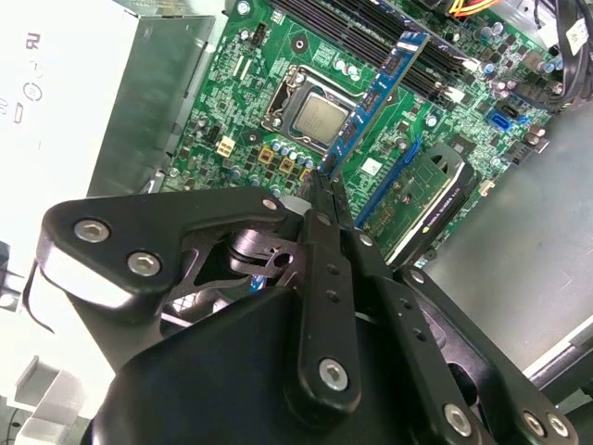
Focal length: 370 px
Operator: Where along the depth axis is the CPU at [320, 115], counting from the camera in m? A rough figure will do.
Robot: 0.27 metres.
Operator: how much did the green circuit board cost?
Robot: i can't tell what the board cost from a photo.
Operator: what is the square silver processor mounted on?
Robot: the green motherboard
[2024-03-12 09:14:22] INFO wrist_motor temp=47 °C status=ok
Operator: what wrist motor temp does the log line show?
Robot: the log line shows a wrist motor temp of 47 °C.
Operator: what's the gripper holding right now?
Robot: a blue ram stick
